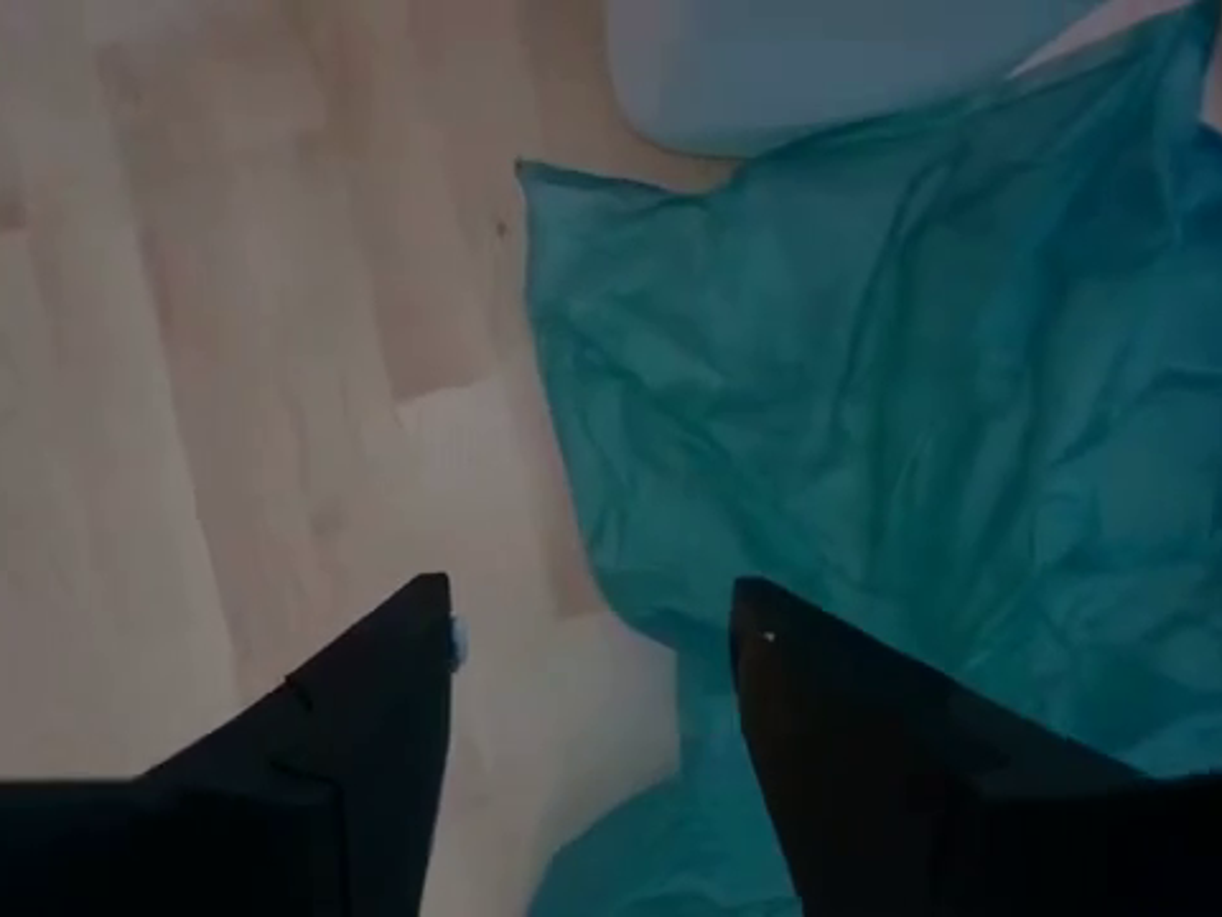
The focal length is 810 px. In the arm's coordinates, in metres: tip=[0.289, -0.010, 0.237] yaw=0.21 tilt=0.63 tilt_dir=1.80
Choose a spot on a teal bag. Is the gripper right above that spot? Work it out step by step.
Teal bag: pixel (922, 357)
Going straight down, the gripper lands at: (572, 653)
Offset right in the image ≈ 0.125 m
Offset up in the image ≈ 0.101 m
Image right, in the arm's axes = (cos(yaw), sin(yaw)) = (cos(0.21), sin(0.21)) = (0.978, 0.208)
Image up, in the arm's axes = (-sin(yaw), cos(yaw)) = (-0.208, 0.978)
Move = offset right * image right + offset up * image up = 0.125 * (0.978, 0.208) + 0.101 * (-0.208, 0.978) = (0.101, 0.125) m
New position = tip + move = (0.289, -0.010) + (0.101, 0.125) = (0.390, 0.115) m
Distance to move = sqrt(0.101^2 + 0.125^2) = 0.161 m
Lined up (within 0.02 m)? 0.161 >= 0.02, so no
